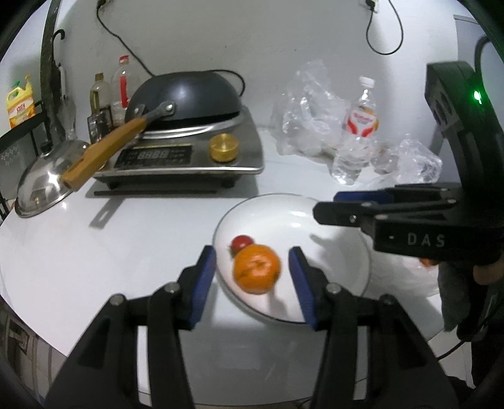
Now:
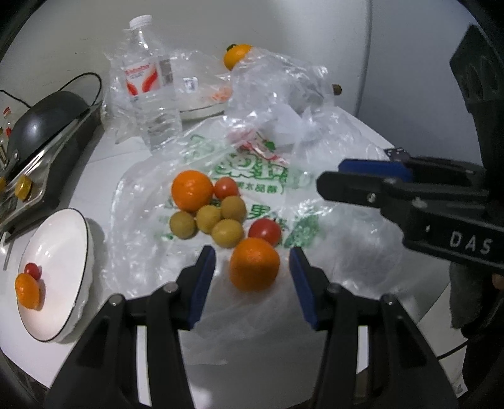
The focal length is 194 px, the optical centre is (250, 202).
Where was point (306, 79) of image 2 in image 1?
[434, 165]
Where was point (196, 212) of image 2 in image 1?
hidden
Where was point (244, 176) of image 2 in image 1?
hidden
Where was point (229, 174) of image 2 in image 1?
hidden
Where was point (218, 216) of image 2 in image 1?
hidden
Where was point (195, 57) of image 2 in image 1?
hidden
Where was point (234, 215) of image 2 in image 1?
hidden
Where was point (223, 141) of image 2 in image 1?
hidden
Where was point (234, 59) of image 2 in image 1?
hidden
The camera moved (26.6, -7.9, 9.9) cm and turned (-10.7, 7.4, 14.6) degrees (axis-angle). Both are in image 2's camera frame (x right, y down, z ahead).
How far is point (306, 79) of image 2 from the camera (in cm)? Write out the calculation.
Match in image 1: (434, 165)
Lens distortion: too large to triangulate
Estimated depth ≈ 20.1 cm
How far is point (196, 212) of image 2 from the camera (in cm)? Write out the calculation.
Match in image 1: hidden, so can't triangulate
Estimated depth ≈ 18.2 cm
